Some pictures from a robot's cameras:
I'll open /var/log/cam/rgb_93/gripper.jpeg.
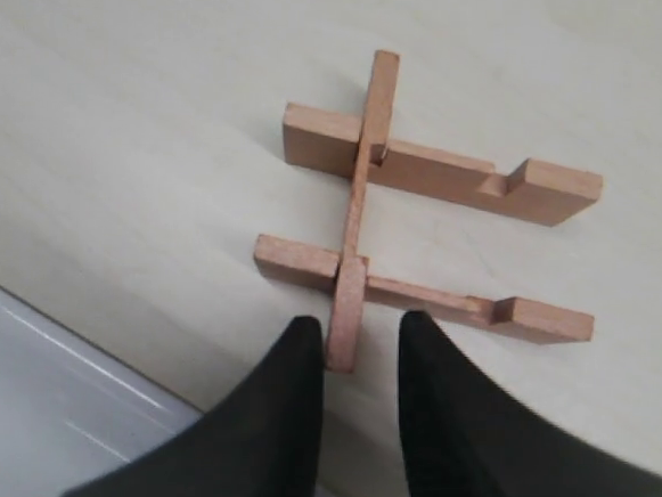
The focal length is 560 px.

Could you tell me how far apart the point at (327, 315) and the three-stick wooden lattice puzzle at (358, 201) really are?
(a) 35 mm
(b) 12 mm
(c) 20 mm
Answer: (a)
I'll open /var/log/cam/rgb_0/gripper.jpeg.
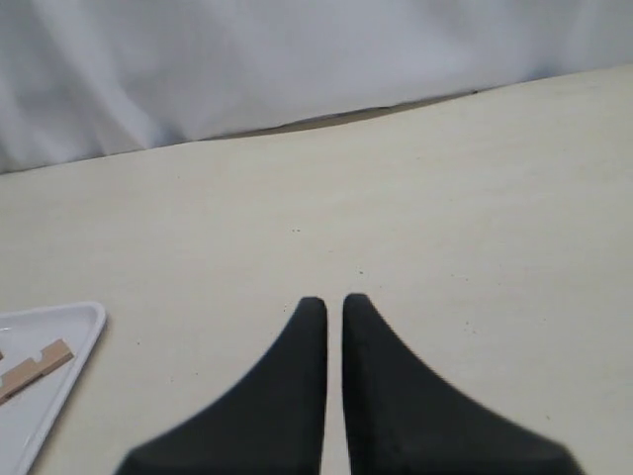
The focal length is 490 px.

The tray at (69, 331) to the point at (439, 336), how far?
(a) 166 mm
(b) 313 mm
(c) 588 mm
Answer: (b)
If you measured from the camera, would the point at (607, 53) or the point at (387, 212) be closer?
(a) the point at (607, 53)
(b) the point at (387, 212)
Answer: (b)
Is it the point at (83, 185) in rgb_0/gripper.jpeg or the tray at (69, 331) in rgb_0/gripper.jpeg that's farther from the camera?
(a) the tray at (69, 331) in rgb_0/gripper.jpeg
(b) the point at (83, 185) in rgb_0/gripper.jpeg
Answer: (b)
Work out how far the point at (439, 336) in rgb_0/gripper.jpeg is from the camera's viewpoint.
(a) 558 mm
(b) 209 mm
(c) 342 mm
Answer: (c)
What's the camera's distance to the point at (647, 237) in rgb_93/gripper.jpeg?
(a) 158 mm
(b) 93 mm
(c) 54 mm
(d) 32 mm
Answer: (a)
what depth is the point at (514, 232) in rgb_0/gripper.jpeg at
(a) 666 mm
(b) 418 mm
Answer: (b)
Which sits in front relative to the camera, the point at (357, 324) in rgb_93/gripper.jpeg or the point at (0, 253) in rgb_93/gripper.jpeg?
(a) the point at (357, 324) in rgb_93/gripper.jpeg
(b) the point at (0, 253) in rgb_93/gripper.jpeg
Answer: (a)
